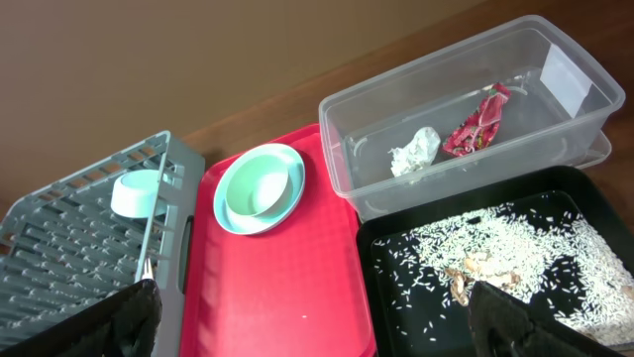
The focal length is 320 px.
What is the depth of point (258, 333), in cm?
44.4
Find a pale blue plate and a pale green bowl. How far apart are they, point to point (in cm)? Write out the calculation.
Pale blue plate: at (239, 224), depth ≈ 55.1 cm
Pale green bowl: at (259, 182), depth ≈ 59.1 cm
Offset across the image ≈ 7.6 cm
Depth offset = 59.1 − 55.1 = 4.0 cm
Straight-line distance = √(offset across the image² + depth offset²) = √(7.6² + 4.0²) = 8.6 cm
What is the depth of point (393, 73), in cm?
46.7
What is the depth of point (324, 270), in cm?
45.4
